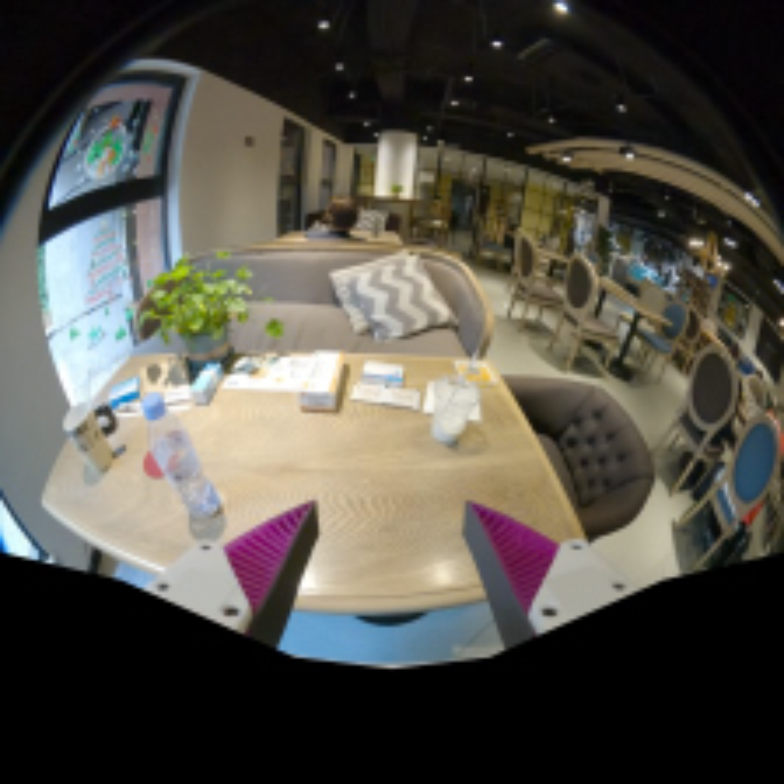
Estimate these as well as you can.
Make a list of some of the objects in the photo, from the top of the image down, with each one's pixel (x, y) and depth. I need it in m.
- white column lamp: [397, 152]; 3.975 m
- green potted plant: [603, 243]; 4.634 m
- round back chair: [523, 250]; 2.689 m
- gray sofa: [288, 281]; 1.550 m
- round back chair: [582, 281]; 1.997 m
- gray zigzag pillow: [341, 281]; 1.476 m
- gray zigzag pillow: [397, 299]; 1.385 m
- green potted plant: [194, 302]; 0.576 m
- clear plastic cup: [456, 400]; 0.561 m
- brown tufted armchair: [589, 439]; 0.841 m
- clear plastic bottle: [173, 449]; 0.303 m

